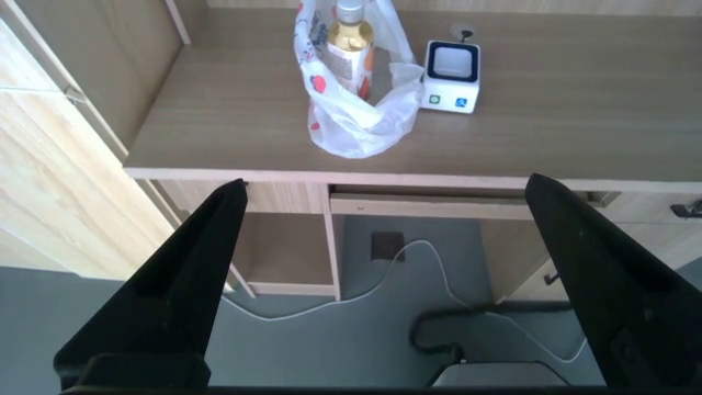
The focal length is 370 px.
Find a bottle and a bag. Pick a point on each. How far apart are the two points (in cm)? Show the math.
Bottle: pixel (349, 38), depth ≈ 51.9 cm
Bag: pixel (357, 130), depth ≈ 51.5 cm
Offset across the image ≈ 13.2 cm
Depth offset = 51.9 − 51.5 = 0.4 cm
Total distance = √(offset across the image² + depth offset²) = √(13.2² + 0.4²) = 13.2 cm
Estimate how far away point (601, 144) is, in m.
0.595
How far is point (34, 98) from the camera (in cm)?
51.0
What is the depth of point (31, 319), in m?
1.132
